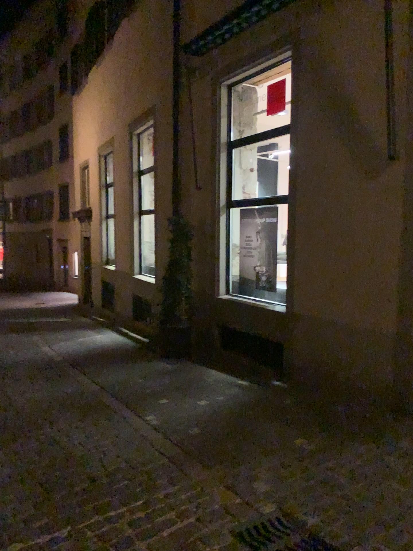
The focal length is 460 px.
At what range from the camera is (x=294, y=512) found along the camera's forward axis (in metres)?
2.80

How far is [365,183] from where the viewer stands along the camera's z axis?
4375mm

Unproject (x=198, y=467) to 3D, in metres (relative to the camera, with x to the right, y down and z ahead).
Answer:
(-0.06, 1.48, 3.43)

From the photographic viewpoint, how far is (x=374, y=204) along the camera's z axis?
4.30 meters

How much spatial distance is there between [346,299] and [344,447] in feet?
5.09

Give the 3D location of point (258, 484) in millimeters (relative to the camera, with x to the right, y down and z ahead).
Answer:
(359, 1468, 3131)

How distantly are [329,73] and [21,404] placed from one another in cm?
463

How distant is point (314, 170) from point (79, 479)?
12.1 ft

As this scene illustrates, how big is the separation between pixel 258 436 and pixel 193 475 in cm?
81

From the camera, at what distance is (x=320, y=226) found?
192 inches

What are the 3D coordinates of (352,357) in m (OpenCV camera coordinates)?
(1.47, 0.87, 4.56)

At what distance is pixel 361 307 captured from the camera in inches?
176

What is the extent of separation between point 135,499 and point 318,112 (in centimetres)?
403

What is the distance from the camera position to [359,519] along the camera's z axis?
2693 mm

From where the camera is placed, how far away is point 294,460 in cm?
344

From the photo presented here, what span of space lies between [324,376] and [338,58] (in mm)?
3294

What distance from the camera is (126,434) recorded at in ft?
13.3

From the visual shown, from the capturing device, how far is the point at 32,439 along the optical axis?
3.91 metres
